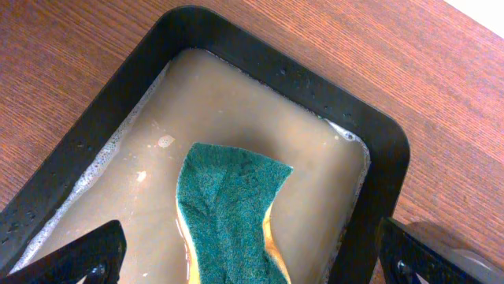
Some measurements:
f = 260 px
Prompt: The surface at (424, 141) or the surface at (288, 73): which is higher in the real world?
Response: the surface at (288, 73)

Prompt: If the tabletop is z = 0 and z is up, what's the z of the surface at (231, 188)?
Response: 34 mm

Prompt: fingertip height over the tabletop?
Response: 91 mm

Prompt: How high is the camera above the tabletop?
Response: 190 mm

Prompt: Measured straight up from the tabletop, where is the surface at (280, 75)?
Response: 25 mm

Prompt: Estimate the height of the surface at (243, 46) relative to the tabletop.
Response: 31 mm

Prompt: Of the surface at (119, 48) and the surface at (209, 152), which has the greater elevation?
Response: the surface at (209, 152)

